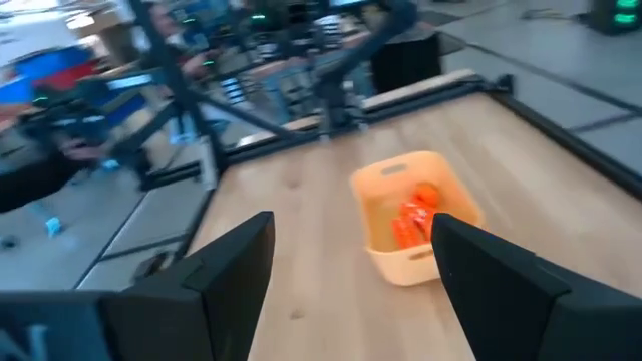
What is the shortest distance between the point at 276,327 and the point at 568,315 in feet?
1.450

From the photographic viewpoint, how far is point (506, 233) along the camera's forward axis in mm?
449

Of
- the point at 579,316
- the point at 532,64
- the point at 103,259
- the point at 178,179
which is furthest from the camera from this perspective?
the point at 532,64

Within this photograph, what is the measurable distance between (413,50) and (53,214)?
4.212 metres

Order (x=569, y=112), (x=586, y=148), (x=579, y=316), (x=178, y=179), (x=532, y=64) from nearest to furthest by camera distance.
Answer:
1. (x=579, y=316)
2. (x=586, y=148)
3. (x=178, y=179)
4. (x=569, y=112)
5. (x=532, y=64)

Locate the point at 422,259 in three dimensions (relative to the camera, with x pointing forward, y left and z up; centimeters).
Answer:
(38.1, -12.2, -9.5)

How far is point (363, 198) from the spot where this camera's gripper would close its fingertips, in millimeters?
460

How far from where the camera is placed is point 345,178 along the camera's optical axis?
0.698 metres

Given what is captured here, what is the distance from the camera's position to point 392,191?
56.5 cm

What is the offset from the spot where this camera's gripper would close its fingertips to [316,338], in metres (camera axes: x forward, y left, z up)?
(0.301, 0.014, -0.185)

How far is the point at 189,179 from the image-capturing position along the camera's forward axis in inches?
38.83

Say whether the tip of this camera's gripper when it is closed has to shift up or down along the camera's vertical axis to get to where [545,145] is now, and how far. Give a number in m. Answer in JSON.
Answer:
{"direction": "up", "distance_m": 0.077}

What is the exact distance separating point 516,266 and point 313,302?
42.3cm

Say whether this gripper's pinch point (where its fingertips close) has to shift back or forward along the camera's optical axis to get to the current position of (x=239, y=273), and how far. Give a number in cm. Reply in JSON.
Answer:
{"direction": "back", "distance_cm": 3.5}

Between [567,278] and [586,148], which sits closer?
[567,278]

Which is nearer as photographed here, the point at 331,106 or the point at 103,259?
the point at 331,106

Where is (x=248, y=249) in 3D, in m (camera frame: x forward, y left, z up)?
(0.080, 0.018, -0.017)

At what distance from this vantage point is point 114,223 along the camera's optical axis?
117.84 inches

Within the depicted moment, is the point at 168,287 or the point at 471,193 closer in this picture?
the point at 168,287

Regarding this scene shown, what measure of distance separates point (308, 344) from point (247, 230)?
0.371m

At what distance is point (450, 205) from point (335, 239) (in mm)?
194

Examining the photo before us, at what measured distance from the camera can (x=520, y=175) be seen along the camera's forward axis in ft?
1.745

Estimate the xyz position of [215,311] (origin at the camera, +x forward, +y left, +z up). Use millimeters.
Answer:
(63, 20, -26)

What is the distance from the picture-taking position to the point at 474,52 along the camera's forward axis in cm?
374.0

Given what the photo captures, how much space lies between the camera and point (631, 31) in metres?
2.920

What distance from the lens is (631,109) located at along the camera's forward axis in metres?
2.044

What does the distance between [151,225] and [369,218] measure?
2.681 m
